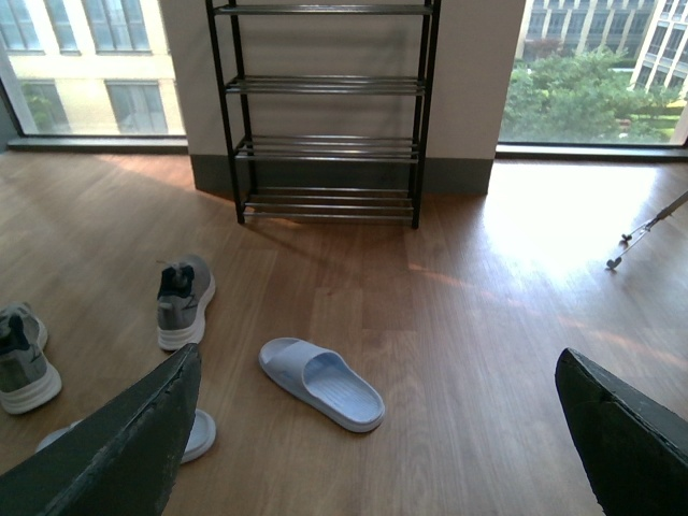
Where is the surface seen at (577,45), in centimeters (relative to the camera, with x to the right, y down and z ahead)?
(89.1, -83.1, 161.8)

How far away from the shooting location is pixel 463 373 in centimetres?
75.7

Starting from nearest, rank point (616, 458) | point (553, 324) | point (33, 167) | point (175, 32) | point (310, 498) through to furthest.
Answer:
point (616, 458) → point (310, 498) → point (553, 324) → point (175, 32) → point (33, 167)

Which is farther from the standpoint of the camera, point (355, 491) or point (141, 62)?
point (141, 62)

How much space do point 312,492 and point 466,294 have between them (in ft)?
1.765

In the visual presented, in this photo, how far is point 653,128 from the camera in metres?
1.746

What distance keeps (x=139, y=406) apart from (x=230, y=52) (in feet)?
4.281

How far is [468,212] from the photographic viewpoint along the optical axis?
1270mm

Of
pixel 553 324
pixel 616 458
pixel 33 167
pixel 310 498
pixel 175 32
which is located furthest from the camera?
pixel 33 167

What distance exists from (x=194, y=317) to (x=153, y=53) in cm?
129.8

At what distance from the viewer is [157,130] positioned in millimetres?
1774

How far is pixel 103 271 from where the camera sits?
1.010m

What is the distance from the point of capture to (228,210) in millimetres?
1269

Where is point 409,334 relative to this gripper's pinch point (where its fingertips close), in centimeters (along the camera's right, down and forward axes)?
(11.9, 11.7, 73.8)

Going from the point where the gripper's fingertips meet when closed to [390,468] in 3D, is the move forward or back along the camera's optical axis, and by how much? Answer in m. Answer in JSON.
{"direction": "forward", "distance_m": 0.517}

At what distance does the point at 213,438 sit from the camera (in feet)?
2.076

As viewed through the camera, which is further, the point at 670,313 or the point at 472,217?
the point at 472,217

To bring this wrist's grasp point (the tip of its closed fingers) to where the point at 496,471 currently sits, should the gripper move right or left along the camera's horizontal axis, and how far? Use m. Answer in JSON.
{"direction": "right", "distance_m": 0.210}

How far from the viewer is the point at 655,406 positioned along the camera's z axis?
77 mm

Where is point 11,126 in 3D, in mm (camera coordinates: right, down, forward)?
(-1387, -571, 1767)

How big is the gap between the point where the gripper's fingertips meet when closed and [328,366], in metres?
0.651

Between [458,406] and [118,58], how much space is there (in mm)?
1751

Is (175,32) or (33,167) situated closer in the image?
(175,32)

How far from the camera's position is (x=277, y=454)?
630mm

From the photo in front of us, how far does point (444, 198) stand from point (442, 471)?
911 millimetres

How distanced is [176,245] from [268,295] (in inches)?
13.24

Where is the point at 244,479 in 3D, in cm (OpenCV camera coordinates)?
(-14.0, 30.5, 59.9)
